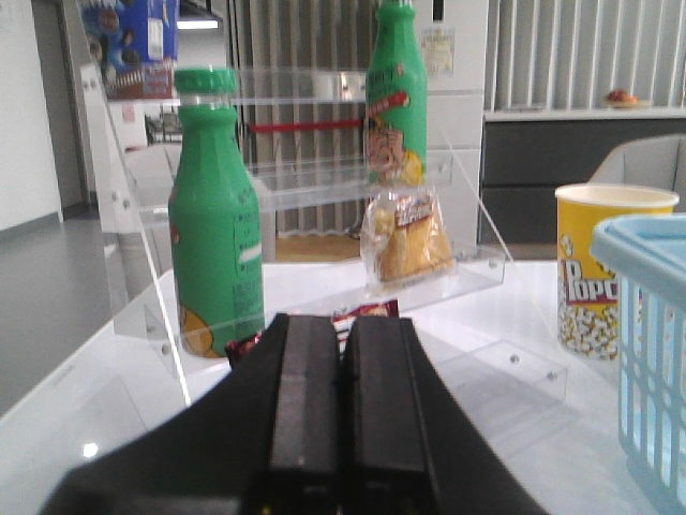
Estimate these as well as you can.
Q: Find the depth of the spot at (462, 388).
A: About 53.6cm.
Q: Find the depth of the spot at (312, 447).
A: About 7.3cm.
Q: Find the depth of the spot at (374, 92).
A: About 54.4cm.
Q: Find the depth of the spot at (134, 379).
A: About 56.7cm.
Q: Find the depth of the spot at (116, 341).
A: About 65.4cm.
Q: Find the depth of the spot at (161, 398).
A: About 52.9cm.
